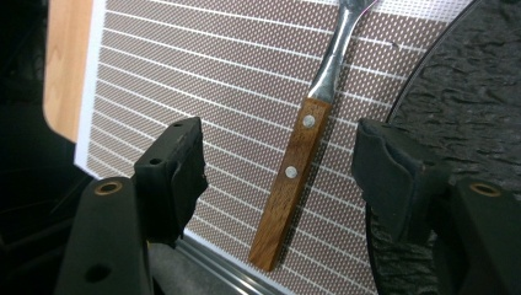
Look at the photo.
What width must the gripper clear to close on the wooden handle? Measure in millimeters. Tell me briefly.
Answer:
Around 15 mm, I'd say.
Compute the depth of the wooden handle in camera coordinates. Measure in millimeters. Tell me briefly.
Answer:
The camera is 138 mm from the wooden handle.
